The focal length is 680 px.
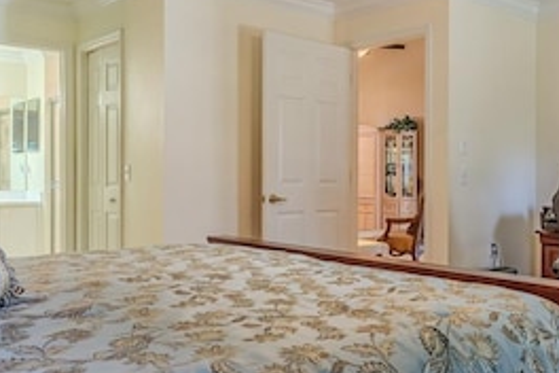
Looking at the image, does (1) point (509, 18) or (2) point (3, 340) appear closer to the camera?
(2) point (3, 340)

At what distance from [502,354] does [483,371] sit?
8 centimetres

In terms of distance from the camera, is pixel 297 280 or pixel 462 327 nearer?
pixel 462 327

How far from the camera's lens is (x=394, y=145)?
8678 mm

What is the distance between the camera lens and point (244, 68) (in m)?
4.79

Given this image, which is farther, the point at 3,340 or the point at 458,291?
the point at 458,291

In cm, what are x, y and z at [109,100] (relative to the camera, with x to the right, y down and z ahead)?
(-120, -60, 513)

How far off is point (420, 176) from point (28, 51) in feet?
15.5

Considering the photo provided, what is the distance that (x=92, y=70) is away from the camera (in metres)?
5.45

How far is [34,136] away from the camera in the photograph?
6.30 meters

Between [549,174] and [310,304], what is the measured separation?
13.3 feet

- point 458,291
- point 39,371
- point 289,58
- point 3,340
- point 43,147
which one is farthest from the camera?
point 43,147

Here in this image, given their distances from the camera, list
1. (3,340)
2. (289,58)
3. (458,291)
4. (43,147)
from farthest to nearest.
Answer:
1. (43,147)
2. (289,58)
3. (458,291)
4. (3,340)

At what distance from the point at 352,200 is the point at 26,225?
112 inches

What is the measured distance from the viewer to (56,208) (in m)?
5.65

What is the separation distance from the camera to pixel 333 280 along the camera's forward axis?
180 cm

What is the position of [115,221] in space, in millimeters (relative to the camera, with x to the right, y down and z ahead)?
(-1149, 268, 4983)

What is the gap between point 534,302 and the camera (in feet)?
4.77

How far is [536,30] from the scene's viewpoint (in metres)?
5.09

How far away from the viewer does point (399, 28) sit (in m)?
4.78

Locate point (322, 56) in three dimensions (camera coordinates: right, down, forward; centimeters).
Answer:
(33, -92, 498)

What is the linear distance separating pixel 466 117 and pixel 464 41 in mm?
503

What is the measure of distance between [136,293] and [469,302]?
776mm
